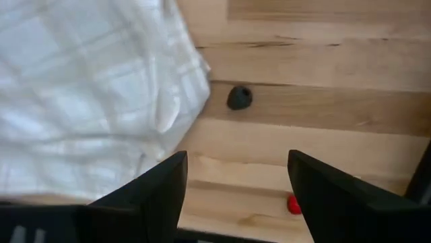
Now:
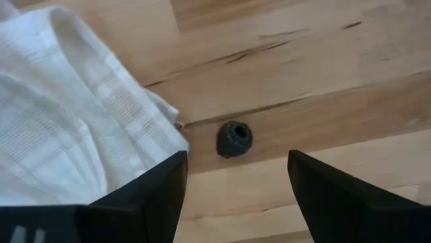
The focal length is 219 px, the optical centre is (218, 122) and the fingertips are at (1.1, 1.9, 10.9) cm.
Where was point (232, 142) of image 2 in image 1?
[238, 98]
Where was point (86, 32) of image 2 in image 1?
[172, 3]
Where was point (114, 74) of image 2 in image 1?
[179, 33]
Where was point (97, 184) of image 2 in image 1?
[150, 95]
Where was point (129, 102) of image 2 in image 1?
[183, 53]
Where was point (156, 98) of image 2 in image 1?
[199, 56]
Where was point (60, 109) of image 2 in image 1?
[145, 42]
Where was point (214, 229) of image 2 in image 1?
[207, 169]
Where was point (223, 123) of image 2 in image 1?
[236, 86]
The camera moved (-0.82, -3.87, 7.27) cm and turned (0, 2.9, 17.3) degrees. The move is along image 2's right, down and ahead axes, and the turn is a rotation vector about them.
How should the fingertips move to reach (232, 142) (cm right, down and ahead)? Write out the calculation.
Match in image 1: (238, 98)
Lens distortion: small
Without the rotation = (238, 98) rotated by (0, -2.9, -17.3) degrees = (219, 95)
Parallax in y = 95 - 142 = -47 px
Pixels from centre = 95 - 122 = -27 px
Depth = (focal length · move down - pixels from centre · move ahead) / parallax = (219 · (-3.87) - (-27) · 7.27) / (-47) = (-847.53 - (-196.29)) / (-47) = -651.24 / (-47) = 13.9 cm
Right of the camera = (x - centre x) · depth / focal length = (232 - 218) · 13.9 / 219 = 0.9 cm
Down from the camera = (y - centre y) · depth / focal length = (142 - 122) · 13.9 / 219 = 1.3 cm
From the fingertips = (right, down, depth) - fingertips = (0.9, 1.3, 13.9) - (1.1, 1.9, 10.9) = (-0.2, -0.6, 3.0) cm
Is that point where the fingertips would close? no
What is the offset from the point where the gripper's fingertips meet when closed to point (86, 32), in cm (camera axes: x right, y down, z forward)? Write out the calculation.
Match in image 1: (172, 3)
Lens distortion: small
Without the rotation = (172, 3) rotated by (0, -2.9, -17.3) degrees = (126, 22)
Parallax in x = 126 - 86 = 40 px
Pixels from centre = 126 - 218 = -92 px
Depth = (focal length · move right - pixels from centre · move ahead) / parallax = (219 · (-0.82) - (-92) · 7.27) / 40 = (-179.58 - (-668.84)) / 40 = 489.26 / 40 = 12.2 cm
Right of the camera ≈ -7.5 cm
Down from the camera ≈ -5.1 cm
From the fingertips = (right, down, depth) - fingertips = (-7.5, -5.1, 12.2) - (1.1, 1.9, 10.9) = (-8.6, -7.0, 1.3) cm
Is that point where the fingertips would close? no
